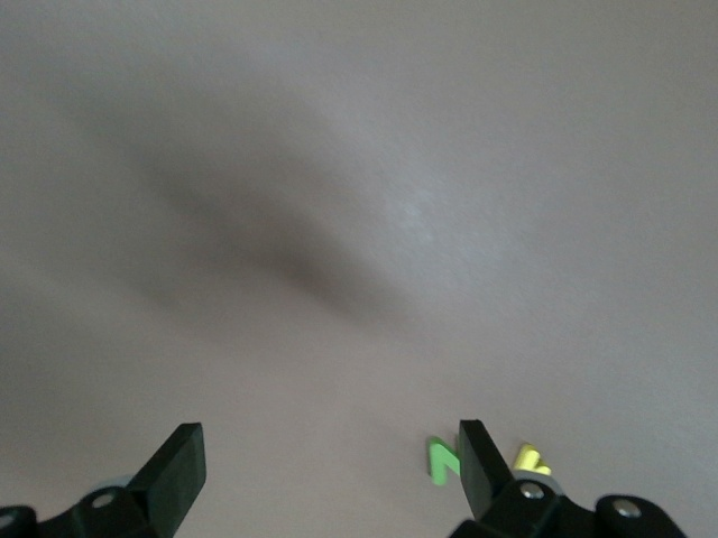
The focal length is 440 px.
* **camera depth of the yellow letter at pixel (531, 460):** 29 centimeters
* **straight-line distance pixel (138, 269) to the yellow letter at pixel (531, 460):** 28 centimeters
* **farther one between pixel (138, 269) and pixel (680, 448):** pixel (680, 448)
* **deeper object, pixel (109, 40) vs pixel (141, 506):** pixel (109, 40)
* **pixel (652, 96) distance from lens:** 26 centimeters
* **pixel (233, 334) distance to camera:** 27 centimeters
